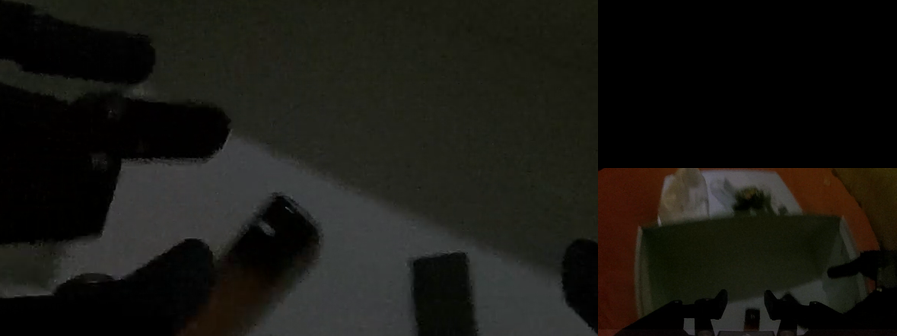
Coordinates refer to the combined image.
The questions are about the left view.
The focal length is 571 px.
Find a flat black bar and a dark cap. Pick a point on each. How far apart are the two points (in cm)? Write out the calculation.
Flat black bar: at (447, 322), depth ≈ 23.7 cm
Dark cap: at (259, 276), depth ≈ 25.7 cm
Difference across the image ≈ 8.7 cm
Depth difference = 25.7 - 23.7 = 2.0 cm
Total distance = √(difference across the image² + depth difference²) = √(8.7² + 2.0²) = 8.9 cm
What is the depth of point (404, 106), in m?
0.275
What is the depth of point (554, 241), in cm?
24.0
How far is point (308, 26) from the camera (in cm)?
30.0
